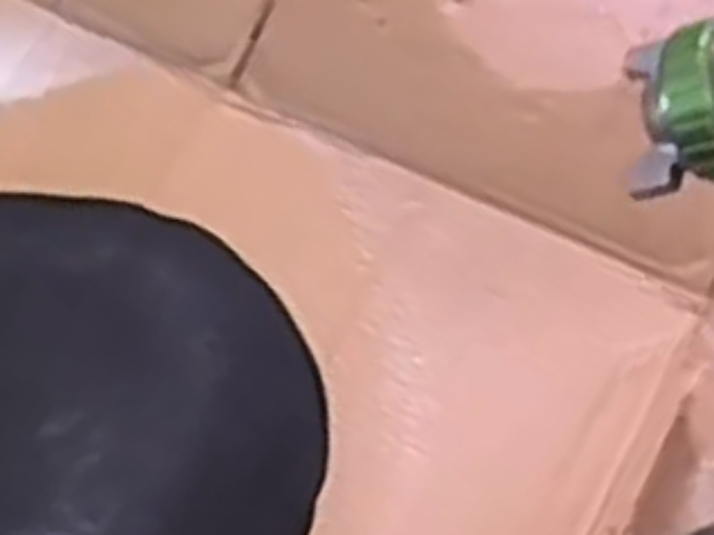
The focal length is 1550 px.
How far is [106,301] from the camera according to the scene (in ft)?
2.050

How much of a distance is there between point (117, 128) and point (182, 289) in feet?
0.404

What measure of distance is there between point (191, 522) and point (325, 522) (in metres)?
0.068

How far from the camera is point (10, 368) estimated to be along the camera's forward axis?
0.613m

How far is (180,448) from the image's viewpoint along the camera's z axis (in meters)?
0.603

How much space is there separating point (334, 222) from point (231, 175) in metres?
0.052

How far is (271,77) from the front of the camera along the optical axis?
745 mm

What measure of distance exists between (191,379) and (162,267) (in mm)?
49

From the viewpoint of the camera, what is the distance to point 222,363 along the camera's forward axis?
2.043 ft

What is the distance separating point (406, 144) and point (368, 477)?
161mm

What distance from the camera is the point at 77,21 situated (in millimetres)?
759

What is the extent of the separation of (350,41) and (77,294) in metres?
0.192

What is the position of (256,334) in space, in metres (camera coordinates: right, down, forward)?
(-0.041, 0.028, 0.637)

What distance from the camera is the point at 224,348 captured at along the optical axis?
626 mm

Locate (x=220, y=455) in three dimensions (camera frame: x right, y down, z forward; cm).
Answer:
(-5.4, 7.4, 60.7)

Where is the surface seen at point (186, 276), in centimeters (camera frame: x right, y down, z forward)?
(-6.9, 0.4, 63.5)

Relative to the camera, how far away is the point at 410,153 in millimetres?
717

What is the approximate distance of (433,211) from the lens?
27.73 inches
